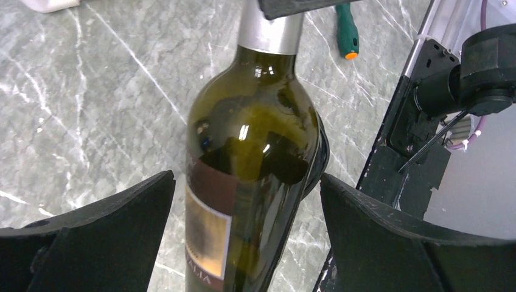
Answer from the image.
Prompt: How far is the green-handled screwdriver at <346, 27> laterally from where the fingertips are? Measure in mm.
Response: 127 millimetres to the right

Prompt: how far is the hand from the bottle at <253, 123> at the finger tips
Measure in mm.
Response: about 47 millimetres

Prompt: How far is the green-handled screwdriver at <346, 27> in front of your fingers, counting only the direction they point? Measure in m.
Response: about 0.278 metres

